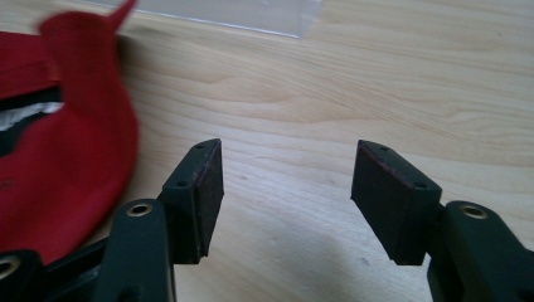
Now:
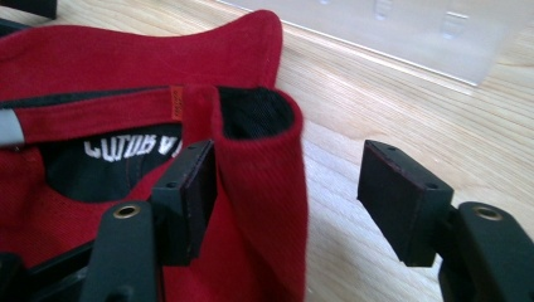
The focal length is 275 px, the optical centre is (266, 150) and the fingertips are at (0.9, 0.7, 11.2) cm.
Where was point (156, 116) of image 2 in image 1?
[37, 84]
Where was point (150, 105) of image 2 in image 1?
[31, 74]
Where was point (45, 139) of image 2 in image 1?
out of view
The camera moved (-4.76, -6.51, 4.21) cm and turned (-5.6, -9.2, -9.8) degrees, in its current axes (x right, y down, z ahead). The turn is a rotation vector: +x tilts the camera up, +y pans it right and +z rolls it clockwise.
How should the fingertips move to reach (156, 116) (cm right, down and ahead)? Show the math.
Match in image 1: (37, 84)
Lens distortion: small
Without the rotation = (37, 84) rotated by (5.6, 9.2, 9.8) degrees = (112, 32)
Shift in y = 32 − 116 = -84 px
Pixels from centre = 32 − 150 = -118 px
Depth = (focal length × move down − pixels from centre × move ahead) ÷ shift = (275 × (-6.51) − (-118) × 4.21) ÷ (-84) = (-1790.25 − (-496.78)) ÷ (-84) = -1293.47 ÷ (-84) = 15.4 cm
Right of the camera = (x − centre x) × depth ÷ focal length = (156 − 266) × 15.4 ÷ 275 = -6.2 cm
Down from the camera = (y − centre y) × depth ÷ focal length = (116 − 150) × 15.4 ÷ 275 = -1.9 cm
From the fingertips = (right, down, depth) − fingertips = (-6.2, -1.9, 15.4) − (0.9, 0.7, 11.2) = (-7.1, -2.6, 4.2) cm
If I closed now, would that point be between the fingertips? no
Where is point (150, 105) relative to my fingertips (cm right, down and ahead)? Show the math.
Match in image 1: (31, 74)
Lens distortion: small
Without the rotation = (31, 74) rotated by (5.6, 9.2, 9.8) degrees = (108, 21)
Shift in y = 21 − 105 = -84 px
Pixels from centre = 21 − 150 = -129 px
Depth = (focal length × move down − pixels from centre × move ahead) ÷ shift = (275 × (-6.51) − (-129) × 4.21) ÷ (-84) = (-1790.25 − (-543.09)) ÷ (-84) = -1247.16 ÷ (-84) = 14.8 cm
Right of the camera = (x − centre x) × depth ÷ focal length = (150 − 266) × 14.8 ÷ 275 = -6.2 cm
Down from the camera = (y − centre y) × depth ÷ focal length = (105 − 150) × 14.8 ÷ 275 = -2.4 cm
From the fingertips = (right, down, depth) − fingertips = (-6.2, -2.4, 14.8) − (0.9, 0.7, 11.2) = (-7.1, -3.1, 3.6) cm
If I closed now, would that point be between the fingertips? no
